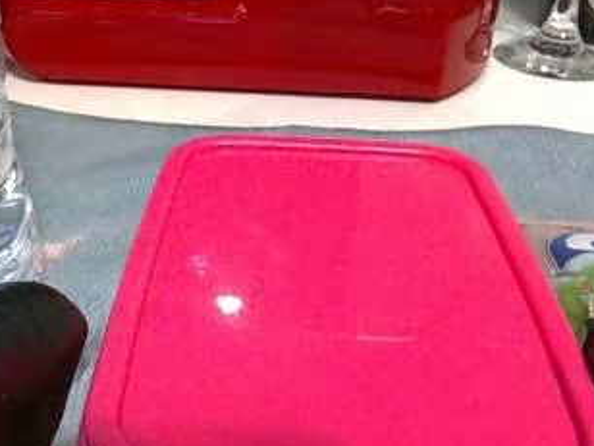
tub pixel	344,389
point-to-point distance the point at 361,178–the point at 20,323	2.6in
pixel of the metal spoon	Not found
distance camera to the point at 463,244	4.5in
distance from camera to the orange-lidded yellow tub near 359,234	Can't see any orange-lidded yellow tub
